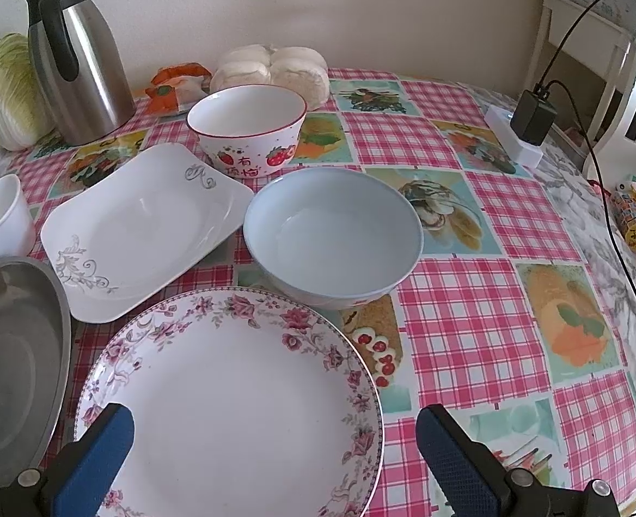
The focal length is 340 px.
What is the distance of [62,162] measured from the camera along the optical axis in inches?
13.79

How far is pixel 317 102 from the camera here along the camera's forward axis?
395 mm

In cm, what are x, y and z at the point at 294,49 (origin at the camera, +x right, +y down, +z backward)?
(-2.1, -28.5, -38.8)

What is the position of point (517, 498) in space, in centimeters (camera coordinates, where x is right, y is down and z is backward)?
(4.9, 5.1, -5.2)

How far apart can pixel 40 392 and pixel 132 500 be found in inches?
4.68

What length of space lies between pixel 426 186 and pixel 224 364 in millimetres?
257

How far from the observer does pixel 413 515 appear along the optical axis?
149 millimetres

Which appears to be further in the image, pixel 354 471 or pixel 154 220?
pixel 154 220

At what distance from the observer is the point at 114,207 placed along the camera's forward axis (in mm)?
280

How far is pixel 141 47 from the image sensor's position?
451 mm

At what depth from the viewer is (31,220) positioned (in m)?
0.255

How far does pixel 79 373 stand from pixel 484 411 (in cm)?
29.1

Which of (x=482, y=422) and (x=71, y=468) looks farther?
(x=482, y=422)

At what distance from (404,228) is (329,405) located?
125mm

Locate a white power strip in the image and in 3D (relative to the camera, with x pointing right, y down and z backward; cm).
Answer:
(517, 141), at (27.0, -16.6, -37.5)

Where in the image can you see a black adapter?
[533,116]

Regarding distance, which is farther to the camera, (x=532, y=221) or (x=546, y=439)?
(x=532, y=221)

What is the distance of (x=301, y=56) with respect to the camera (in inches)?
14.86

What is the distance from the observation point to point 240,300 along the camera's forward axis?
0.207 metres
